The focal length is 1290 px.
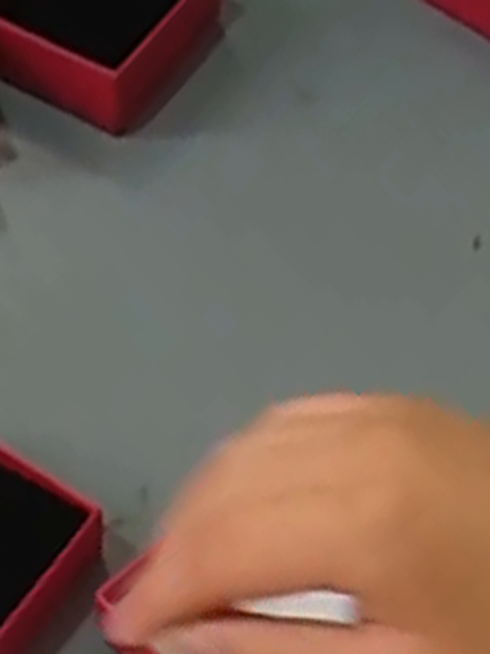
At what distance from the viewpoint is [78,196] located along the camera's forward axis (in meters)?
0.55

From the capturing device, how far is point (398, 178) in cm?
55.6

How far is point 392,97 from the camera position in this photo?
58.8 centimetres

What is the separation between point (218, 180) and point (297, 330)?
0.08m

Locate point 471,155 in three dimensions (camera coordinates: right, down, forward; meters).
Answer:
(0.096, -0.072, 0.567)

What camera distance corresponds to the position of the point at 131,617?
0.31 meters

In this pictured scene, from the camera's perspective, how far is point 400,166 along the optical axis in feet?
1.84

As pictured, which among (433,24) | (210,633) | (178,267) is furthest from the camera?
(433,24)

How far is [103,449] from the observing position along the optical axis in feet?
1.57

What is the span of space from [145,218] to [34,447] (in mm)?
118

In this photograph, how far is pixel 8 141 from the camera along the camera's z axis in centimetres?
56.5

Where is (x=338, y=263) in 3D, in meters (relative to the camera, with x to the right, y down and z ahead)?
(0.038, -0.025, 0.539)

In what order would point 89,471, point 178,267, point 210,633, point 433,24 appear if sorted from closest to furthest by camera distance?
point 210,633, point 89,471, point 178,267, point 433,24

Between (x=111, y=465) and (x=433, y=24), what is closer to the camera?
(x=111, y=465)

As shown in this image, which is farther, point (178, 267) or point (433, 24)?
point (433, 24)

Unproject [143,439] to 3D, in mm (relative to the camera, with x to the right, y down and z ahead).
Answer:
(-38, 42, 483)

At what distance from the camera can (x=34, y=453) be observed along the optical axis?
0.47 m

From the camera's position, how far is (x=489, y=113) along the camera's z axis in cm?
58.2

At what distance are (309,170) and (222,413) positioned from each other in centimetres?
12.1

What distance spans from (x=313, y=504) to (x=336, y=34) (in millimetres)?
374

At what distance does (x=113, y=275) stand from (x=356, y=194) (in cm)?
10.7

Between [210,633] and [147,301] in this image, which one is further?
[147,301]

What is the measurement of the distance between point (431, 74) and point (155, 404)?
21.0 centimetres
